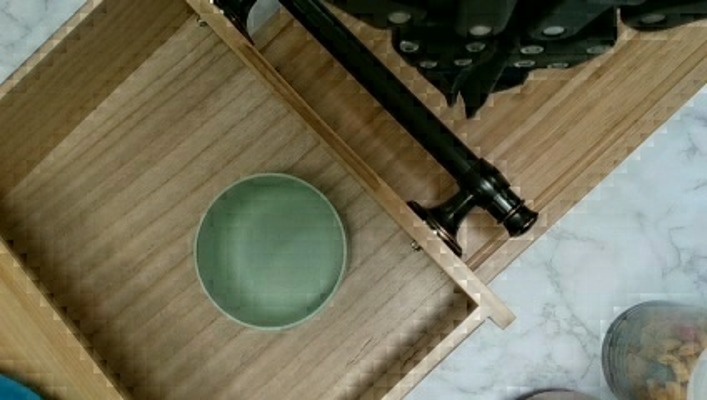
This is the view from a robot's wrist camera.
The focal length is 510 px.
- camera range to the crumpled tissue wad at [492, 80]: not in this picture
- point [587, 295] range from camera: 42.5cm
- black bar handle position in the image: [392, 100]
